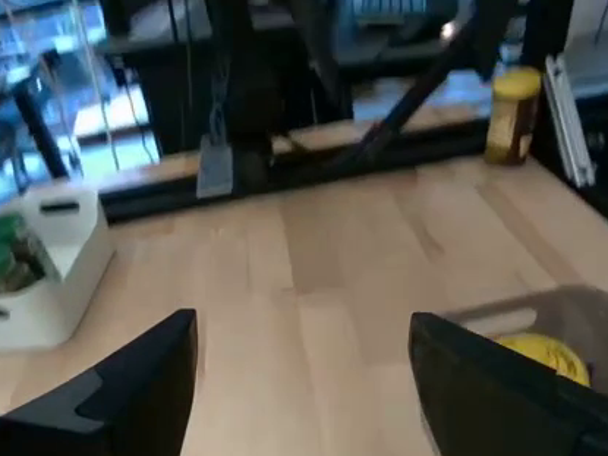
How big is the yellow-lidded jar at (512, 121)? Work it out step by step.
Actual size ~ 11.1 cm
Opposite edges: (508, 163), (518, 68)
Size in the image = sqrt((518 - 508)**2 + (163 - 68)**2) = 96 px
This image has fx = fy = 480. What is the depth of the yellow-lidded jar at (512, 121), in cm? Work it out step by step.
Distance = focal length * actual size / size in the image = 480 * 11.1 / 96 = 55.5 cm
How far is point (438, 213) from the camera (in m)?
0.55
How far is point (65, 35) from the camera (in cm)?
308.9
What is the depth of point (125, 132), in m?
3.18
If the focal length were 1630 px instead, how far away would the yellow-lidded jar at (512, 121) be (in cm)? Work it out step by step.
Distance = focal length * actual size / size in the image = 1630 * 11.1 / 96 = 188.5 cm
